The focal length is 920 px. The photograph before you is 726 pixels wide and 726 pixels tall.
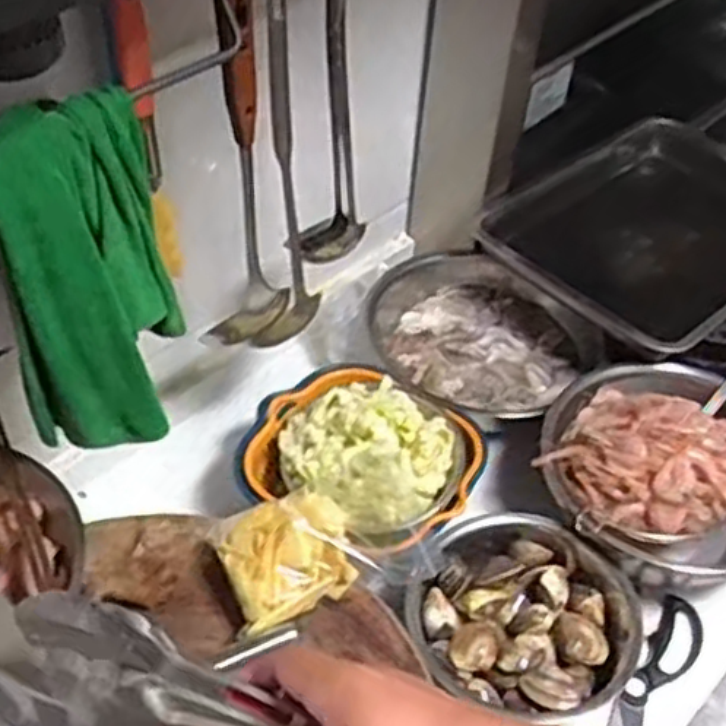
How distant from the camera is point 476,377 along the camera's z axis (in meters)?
1.016

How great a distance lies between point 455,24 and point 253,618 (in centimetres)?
60.5

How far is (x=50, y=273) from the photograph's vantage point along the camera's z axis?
0.571 m

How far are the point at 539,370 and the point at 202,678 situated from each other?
2.180 ft

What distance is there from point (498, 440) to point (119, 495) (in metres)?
0.397

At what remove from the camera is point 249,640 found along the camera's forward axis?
2.348ft

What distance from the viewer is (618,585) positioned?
81.0 cm

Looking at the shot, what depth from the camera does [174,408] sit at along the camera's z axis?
1.052m

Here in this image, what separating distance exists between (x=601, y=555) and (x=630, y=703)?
131mm

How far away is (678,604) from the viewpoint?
83.7cm

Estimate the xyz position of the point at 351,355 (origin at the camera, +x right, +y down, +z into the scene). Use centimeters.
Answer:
(-1.2, -0.4, 101.3)

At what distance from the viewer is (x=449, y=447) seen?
2.835 feet

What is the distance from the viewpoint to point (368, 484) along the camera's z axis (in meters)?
0.815

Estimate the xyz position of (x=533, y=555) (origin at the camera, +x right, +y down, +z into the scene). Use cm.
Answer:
(15.6, 17.8, 81.8)

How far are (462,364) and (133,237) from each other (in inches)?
19.58

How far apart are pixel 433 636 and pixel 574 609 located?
0.424 ft

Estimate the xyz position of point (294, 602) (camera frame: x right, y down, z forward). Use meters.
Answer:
(-0.055, 0.195, 0.723)

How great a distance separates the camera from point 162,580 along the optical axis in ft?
2.478
